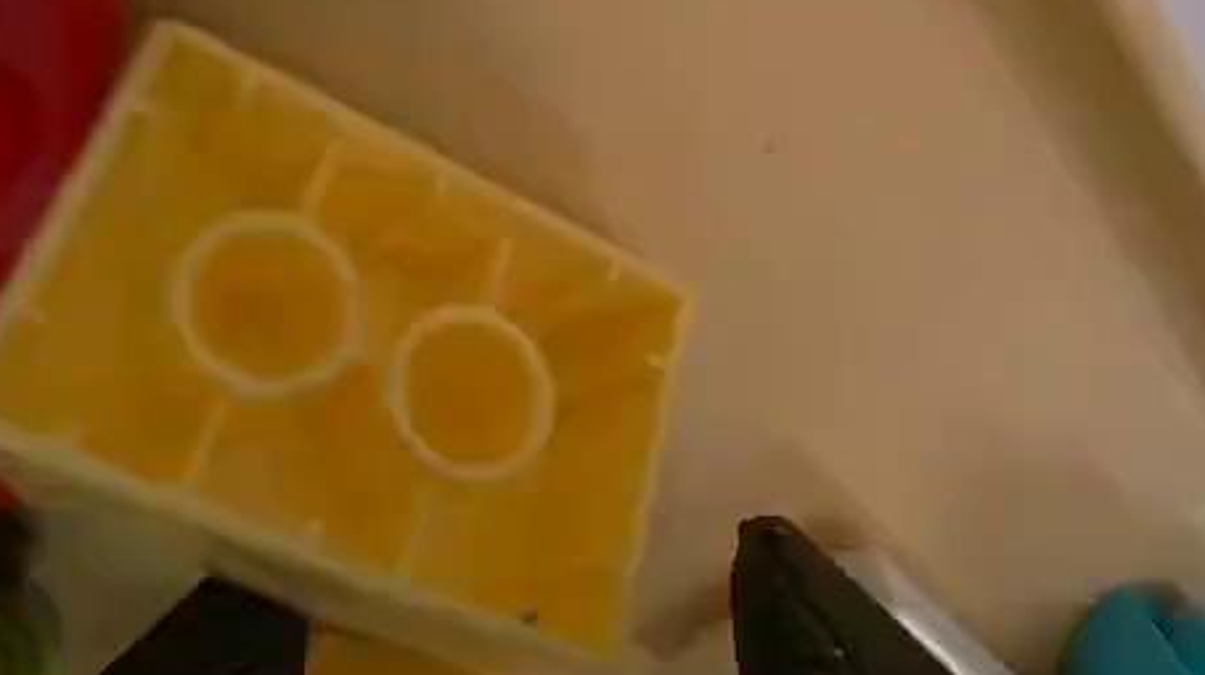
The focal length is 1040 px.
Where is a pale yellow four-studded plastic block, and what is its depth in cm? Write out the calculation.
Pixel: (279, 334)
Edge pixels: (44, 230), (641, 528)
Size in the image = √((641 - 44)² + (528 - 230)²) = 667 px
Real size ≈ 4.7 cm
Depth = focal length × real size / size in the image = 1040 × 4.7 / 667 = 7.3 cm
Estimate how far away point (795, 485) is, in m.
0.116
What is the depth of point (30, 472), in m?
0.068
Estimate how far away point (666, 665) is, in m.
0.121
